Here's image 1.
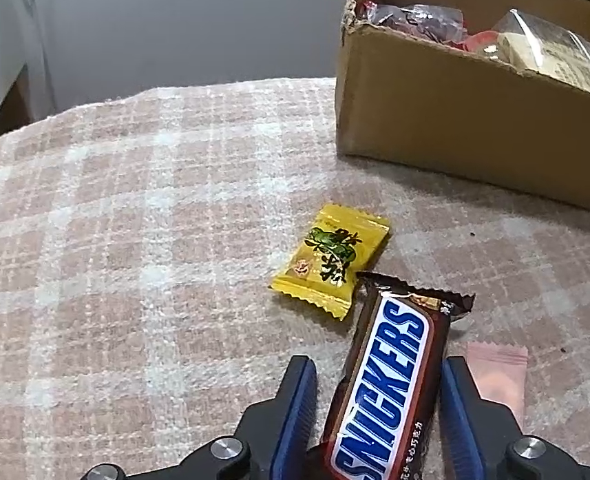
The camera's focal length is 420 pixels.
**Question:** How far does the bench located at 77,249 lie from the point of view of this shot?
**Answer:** Looks like 15.5 centimeters.

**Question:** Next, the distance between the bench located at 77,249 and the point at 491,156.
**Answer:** Around 17.4 centimeters, point to point.

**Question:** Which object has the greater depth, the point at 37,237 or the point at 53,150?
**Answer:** The point at 53,150.

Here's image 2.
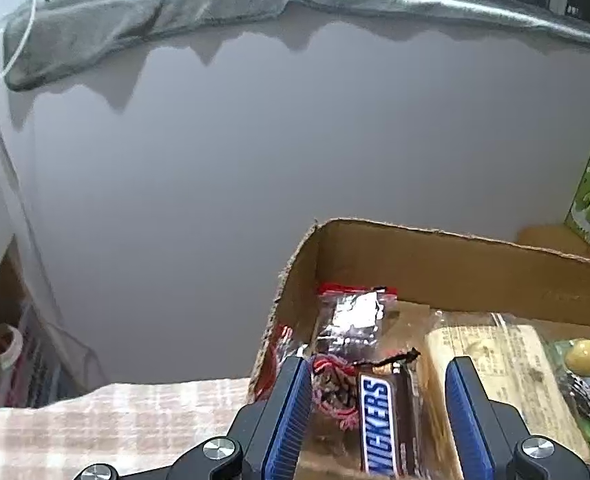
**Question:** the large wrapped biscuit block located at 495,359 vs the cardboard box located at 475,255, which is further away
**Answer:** Farther: the cardboard box

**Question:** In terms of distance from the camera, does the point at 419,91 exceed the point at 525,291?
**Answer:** yes

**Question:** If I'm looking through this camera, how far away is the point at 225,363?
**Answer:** Roughly 85.9 centimeters.

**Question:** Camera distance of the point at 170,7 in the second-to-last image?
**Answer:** Looks like 53.5 centimeters.

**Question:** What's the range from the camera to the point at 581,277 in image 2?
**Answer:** 25.3 centimeters from the camera.

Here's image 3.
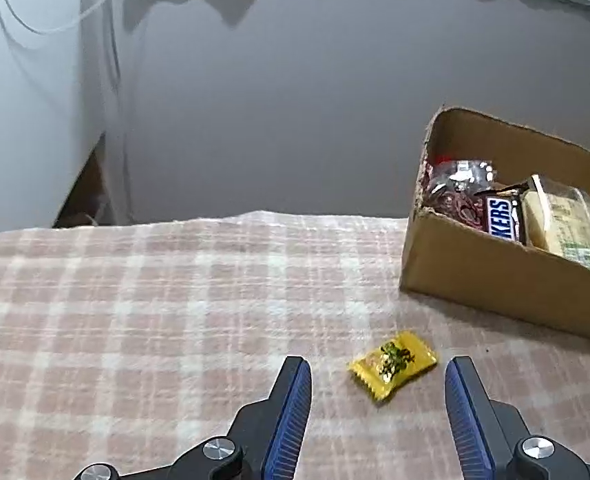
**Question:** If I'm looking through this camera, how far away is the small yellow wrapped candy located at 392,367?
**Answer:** Looks like 21.1 centimeters.

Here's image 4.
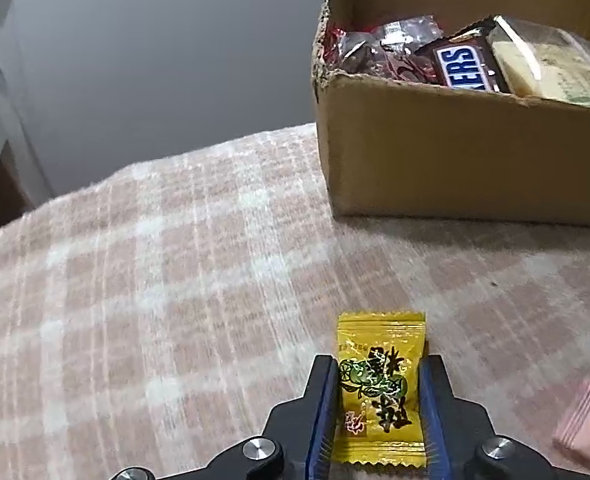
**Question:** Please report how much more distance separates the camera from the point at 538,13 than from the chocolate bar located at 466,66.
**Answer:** 7.1 centimeters.

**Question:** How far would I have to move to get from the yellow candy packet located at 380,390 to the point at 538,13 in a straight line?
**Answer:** It comes to 26.0 centimeters.

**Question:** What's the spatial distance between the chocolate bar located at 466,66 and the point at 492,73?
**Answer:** 1.1 centimeters or so.

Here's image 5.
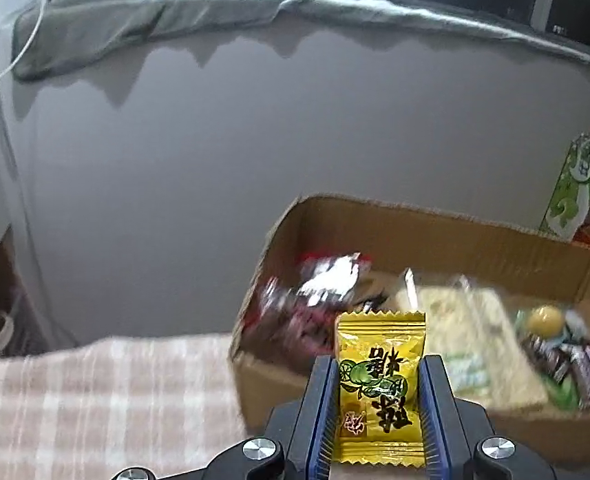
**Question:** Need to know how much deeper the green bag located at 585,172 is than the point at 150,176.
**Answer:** Looks like 10.6 centimeters.

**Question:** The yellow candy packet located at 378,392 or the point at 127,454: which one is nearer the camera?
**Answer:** It's the yellow candy packet located at 378,392.

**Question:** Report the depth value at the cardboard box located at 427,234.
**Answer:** The cardboard box located at 427,234 sits about 31.3 centimeters away.

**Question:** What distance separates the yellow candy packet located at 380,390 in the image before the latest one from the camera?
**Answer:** That's 11.2 centimeters.

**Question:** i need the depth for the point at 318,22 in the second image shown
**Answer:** Its depth is about 51.4 centimeters.

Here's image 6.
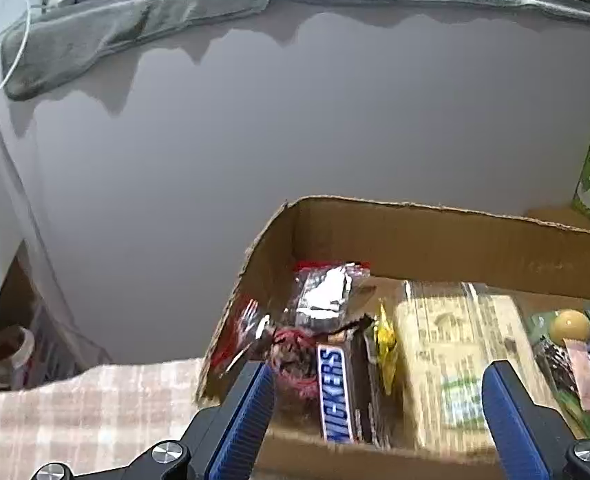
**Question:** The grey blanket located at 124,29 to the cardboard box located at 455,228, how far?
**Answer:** approx 47.9 centimeters

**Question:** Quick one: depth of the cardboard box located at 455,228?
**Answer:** It's 27.1 centimeters away.

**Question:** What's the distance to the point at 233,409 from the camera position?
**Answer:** The camera is 9.5 centimeters from the point at 233,409.

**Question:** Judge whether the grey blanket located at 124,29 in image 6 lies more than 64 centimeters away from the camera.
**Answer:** no

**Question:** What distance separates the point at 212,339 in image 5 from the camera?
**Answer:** The camera is 28.5 centimeters from the point at 212,339 in image 5.

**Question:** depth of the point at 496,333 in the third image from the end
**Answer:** It's 12.9 centimeters away.

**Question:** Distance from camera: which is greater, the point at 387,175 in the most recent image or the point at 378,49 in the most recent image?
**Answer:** Farther: the point at 387,175 in the most recent image

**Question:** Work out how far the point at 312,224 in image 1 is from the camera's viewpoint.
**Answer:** That's 16.2 centimeters.

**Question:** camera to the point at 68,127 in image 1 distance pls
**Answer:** Roughly 19.7 centimeters.

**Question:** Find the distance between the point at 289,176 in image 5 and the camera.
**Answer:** It's roughly 68.2 centimeters from the lens.

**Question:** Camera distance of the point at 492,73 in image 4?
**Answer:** 14.4 centimeters, roughly.

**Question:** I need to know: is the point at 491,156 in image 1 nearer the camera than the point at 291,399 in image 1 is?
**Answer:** no

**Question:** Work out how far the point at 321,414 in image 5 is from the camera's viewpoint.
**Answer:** Roughly 9.3 centimeters from the viewpoint.

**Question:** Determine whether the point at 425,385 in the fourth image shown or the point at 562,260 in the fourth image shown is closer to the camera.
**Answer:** It's the point at 425,385 in the fourth image shown.

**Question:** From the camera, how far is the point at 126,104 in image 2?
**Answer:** Estimated at 53.1 centimeters.

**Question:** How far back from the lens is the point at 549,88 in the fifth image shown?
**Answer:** Somewhere near 67.6 centimeters.

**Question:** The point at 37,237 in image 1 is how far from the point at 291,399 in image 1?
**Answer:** They're about 13.2 centimeters apart.

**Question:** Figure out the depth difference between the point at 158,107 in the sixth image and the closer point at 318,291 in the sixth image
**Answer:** Estimated 31.1 centimeters.

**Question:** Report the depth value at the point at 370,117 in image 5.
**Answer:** Close to 65.5 centimeters.

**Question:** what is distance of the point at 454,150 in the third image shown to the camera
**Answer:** About 35.1 centimeters.

